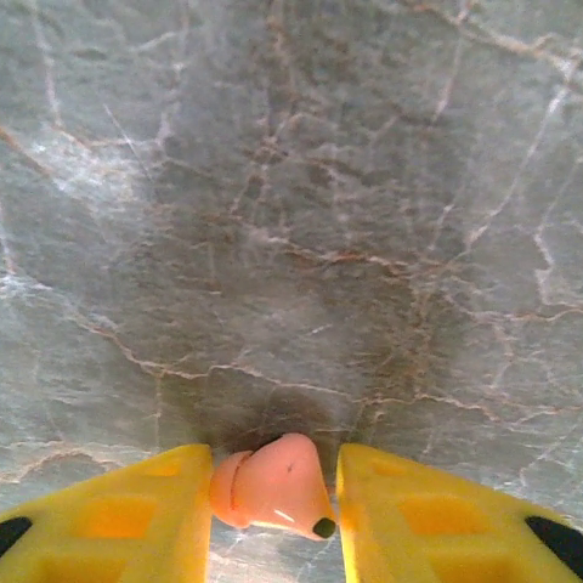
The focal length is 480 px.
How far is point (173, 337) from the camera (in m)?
0.075
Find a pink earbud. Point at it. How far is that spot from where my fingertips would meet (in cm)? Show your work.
Where the fingertips would meet: at (275, 466), depth ≈ 9.3 cm
Pink earbud: at (275, 480), depth ≈ 8.0 cm
Ahead = object depth − fingertip depth = 8.0 − 9.3 = -1.3 cm
Right of the fingertips ≈ 0.0 cm
Down from the fingertips ≈ -0.3 cm
Distance = √(ahead² + right² + down²) = √((-1.3)² + 0.0² + (-0.3)²) = 1.3 cm
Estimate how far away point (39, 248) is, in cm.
6.7
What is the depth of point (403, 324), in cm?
7.1
